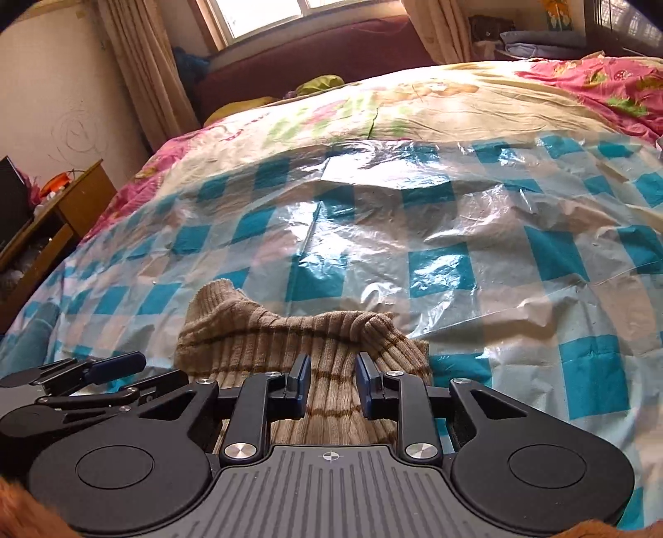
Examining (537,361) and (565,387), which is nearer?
(565,387)

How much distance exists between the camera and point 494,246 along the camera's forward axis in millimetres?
237

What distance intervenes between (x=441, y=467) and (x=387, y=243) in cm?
25.3

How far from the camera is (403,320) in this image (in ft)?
0.738

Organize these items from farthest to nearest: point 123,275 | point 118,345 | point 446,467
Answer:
point 123,275
point 118,345
point 446,467

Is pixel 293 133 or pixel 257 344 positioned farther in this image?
pixel 293 133

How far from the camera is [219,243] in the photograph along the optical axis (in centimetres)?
38.9

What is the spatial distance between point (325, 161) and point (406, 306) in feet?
0.920

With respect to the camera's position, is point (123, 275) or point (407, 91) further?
point (407, 91)

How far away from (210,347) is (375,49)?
77.74 inches

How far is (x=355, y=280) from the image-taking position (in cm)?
26.7

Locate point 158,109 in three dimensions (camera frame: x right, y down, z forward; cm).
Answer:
(-128.2, -130.6, 173.0)

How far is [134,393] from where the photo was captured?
146 mm

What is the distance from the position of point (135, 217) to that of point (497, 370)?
67.1cm

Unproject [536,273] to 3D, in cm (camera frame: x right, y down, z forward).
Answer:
(16.3, -1.0, 20.7)

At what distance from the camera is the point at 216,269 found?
13.76 inches

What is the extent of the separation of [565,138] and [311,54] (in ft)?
5.988

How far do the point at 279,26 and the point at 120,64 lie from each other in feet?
4.132

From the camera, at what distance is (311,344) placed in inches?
7.82

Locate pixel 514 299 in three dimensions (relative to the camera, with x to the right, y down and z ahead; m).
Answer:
(0.136, 0.010, 0.203)

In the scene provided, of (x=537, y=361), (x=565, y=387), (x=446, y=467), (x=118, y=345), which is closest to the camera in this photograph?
(x=446, y=467)

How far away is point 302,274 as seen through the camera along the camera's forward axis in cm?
28.5

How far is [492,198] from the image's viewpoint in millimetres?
265
